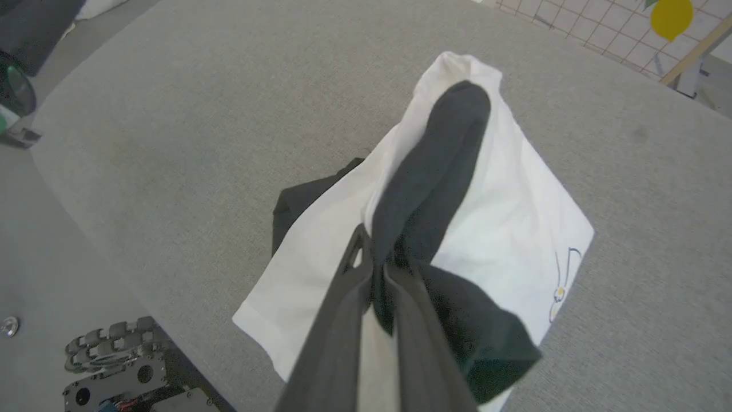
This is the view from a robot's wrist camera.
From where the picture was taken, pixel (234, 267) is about 23 centimeters away.
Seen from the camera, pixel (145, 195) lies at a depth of 27 centimeters.
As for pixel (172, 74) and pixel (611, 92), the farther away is pixel (172, 74).
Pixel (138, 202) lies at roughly 26 centimeters from the camera.
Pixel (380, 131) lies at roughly 26 centimeters from the camera.
